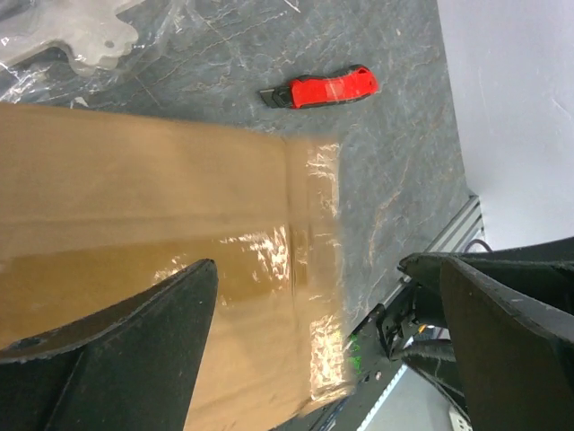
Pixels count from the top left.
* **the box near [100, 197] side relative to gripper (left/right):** left
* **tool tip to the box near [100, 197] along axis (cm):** 4
